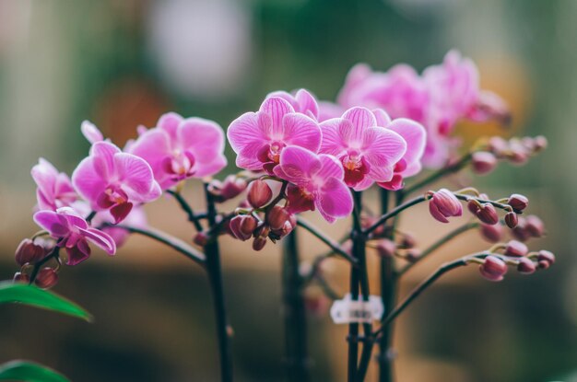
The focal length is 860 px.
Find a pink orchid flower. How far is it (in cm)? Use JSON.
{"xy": [181, 149], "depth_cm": 53.8}
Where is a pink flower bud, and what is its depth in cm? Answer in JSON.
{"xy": [444, 205], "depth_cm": 48.2}
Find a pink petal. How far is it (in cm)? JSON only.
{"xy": [382, 146], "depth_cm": 48.8}
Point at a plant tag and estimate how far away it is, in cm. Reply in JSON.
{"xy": [357, 310], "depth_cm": 52.6}
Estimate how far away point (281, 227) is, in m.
0.467
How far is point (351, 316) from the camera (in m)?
0.525
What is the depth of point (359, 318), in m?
0.526
